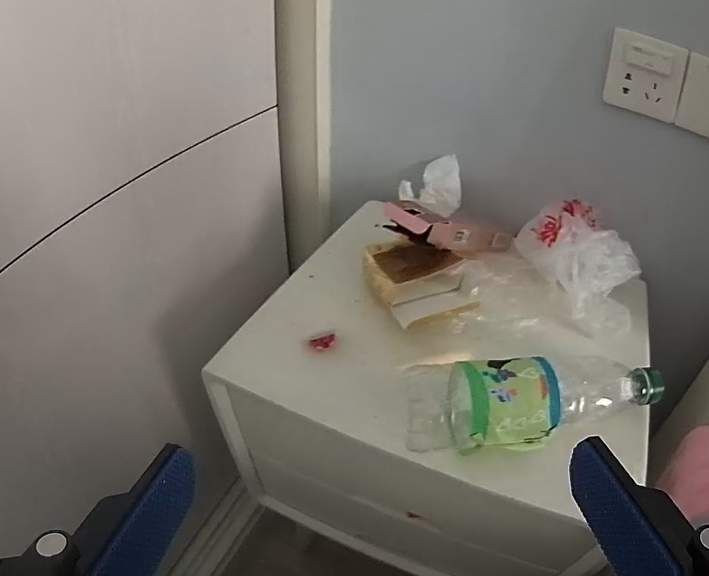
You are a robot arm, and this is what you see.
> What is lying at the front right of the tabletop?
An empty plastic bottle
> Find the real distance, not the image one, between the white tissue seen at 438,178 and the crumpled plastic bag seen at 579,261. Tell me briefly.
About 20.8 cm apart.
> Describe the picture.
A white nightstand in a corner by a blue-grey wall is littered with an empty plastic bottle, opened packaging, crumpled plastic and a red scrap, with two dark gripper fingers in the foreground.
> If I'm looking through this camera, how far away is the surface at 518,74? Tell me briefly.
Depth: 44.2 cm.
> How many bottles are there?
One
